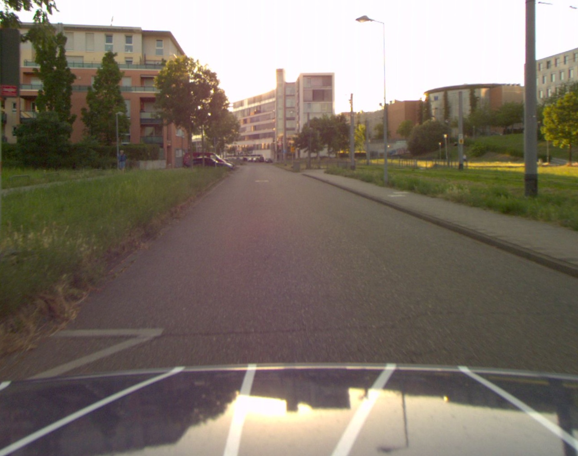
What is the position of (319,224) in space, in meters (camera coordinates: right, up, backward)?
(0.64, 0.12, -9.85)

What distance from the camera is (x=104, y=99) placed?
36112 mm

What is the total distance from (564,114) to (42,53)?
61.2m

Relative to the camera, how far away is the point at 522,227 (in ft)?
29.8

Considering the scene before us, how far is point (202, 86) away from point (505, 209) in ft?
70.7

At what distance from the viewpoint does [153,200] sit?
10121 mm

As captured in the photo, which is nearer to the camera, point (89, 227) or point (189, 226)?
point (89, 227)

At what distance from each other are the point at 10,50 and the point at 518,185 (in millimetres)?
17795

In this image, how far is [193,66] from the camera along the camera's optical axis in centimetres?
2658

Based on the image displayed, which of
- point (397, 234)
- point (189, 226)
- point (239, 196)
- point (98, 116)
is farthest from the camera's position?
point (98, 116)

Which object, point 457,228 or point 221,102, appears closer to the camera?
point 457,228

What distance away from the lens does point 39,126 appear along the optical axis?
95.0ft

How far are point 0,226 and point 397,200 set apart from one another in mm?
11258

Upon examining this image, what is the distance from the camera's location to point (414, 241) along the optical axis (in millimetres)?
8299

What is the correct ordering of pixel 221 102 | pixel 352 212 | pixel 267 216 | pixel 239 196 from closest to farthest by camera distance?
pixel 267 216
pixel 352 212
pixel 239 196
pixel 221 102

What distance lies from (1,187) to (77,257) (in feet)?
44.3

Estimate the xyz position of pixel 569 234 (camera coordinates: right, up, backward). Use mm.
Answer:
(5157, -45, -8323)

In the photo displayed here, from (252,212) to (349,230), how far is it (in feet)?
11.9

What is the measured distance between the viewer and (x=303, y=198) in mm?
15171

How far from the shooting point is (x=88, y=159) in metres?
31.7

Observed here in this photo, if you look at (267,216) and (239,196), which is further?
(239,196)

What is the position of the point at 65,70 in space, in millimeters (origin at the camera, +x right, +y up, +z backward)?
(-21949, 15238, -36296)

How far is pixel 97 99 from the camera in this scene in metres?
36.1
